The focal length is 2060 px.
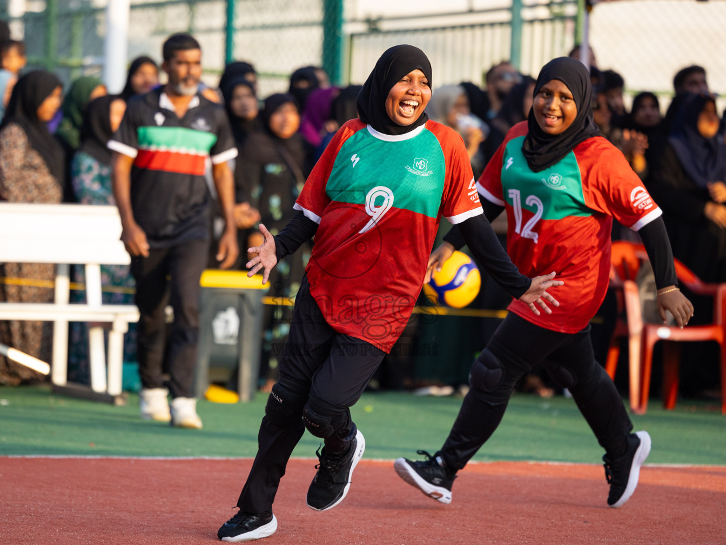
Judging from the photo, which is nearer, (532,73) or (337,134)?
(337,134)

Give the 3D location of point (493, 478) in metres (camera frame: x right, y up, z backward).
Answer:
(0.71, -1.13, -11.25)

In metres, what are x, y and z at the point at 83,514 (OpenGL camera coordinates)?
(-1.15, -1.00, -8.47)

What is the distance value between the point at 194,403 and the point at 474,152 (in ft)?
18.0

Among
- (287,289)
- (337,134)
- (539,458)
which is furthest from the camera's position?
(287,289)

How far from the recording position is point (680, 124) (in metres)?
19.5

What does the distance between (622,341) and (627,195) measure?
10878mm

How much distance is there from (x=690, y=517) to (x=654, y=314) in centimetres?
906

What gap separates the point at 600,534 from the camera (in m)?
8.61

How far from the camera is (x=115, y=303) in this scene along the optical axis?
1854 cm

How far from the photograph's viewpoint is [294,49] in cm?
2717

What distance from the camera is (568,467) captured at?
12.3 m

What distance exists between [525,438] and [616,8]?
11950 mm

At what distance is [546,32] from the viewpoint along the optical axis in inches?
950

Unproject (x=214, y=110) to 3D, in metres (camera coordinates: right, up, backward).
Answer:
(-1.06, 1.15, -14.57)

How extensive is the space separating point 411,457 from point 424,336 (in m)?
7.25

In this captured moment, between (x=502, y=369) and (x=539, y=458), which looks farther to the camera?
(x=539, y=458)

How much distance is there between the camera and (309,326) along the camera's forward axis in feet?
26.4

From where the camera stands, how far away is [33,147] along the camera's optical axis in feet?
58.6

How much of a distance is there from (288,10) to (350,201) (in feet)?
63.5

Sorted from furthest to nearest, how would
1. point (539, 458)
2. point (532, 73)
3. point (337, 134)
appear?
1. point (532, 73)
2. point (539, 458)
3. point (337, 134)

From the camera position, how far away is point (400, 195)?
7.92 m
